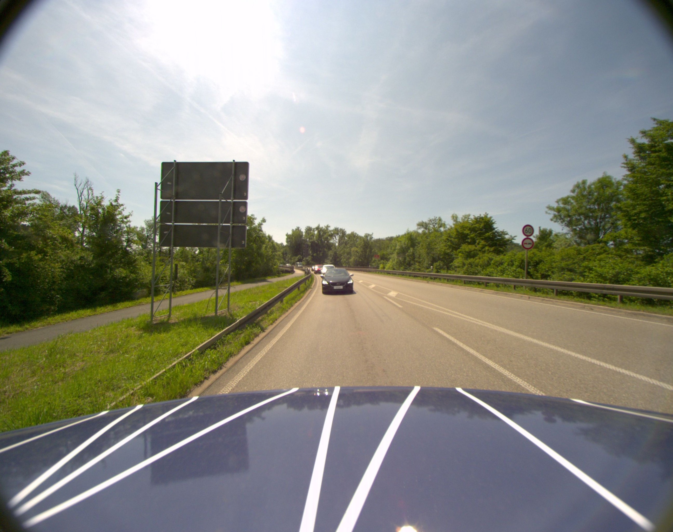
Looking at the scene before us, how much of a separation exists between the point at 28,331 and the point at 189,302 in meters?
5.32

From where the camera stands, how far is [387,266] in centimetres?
4191

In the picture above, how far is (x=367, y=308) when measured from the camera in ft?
29.5

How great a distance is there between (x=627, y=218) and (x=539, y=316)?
6.29 m

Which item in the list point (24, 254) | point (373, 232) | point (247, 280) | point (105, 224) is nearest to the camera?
point (24, 254)

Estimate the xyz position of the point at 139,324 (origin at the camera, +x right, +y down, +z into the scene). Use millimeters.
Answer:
(-6418, 1792, 7663)

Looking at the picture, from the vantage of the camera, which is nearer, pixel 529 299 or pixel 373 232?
pixel 529 299

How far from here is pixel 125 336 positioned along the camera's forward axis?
246 inches

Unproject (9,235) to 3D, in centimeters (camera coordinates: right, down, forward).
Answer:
(-1273, -128, 916)

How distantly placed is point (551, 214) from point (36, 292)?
164 ft

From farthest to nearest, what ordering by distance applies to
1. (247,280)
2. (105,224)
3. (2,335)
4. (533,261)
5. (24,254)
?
(247,280), (533,261), (105,224), (24,254), (2,335)

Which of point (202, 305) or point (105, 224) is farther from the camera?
point (105, 224)

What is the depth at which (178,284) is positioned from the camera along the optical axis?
16.3 m

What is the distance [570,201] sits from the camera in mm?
32223

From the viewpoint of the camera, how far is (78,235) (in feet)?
37.4

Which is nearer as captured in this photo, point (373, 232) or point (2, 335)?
point (2, 335)

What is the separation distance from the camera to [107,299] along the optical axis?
1173cm

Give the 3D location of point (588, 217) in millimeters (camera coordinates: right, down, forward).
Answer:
(32125, -6536, 30244)

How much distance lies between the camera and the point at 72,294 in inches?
413

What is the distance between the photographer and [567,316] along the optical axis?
283 inches

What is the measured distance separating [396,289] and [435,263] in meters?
10.6

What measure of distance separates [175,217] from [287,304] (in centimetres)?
487

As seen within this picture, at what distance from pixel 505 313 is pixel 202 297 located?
15.2m
